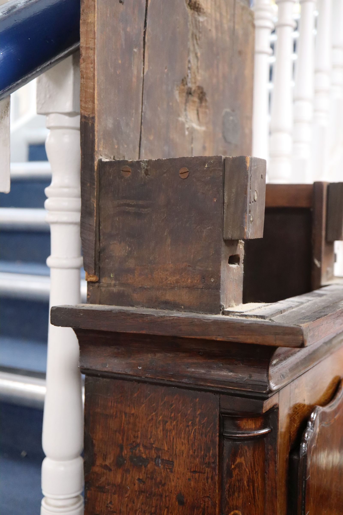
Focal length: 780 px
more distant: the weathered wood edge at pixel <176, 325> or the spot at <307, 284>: The spot at <307, 284>
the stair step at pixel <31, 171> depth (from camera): 5.2 feet
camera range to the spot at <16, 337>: 4.5 feet
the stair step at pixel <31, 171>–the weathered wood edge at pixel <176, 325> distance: 2.8 feet
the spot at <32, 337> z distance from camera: 4.5 feet
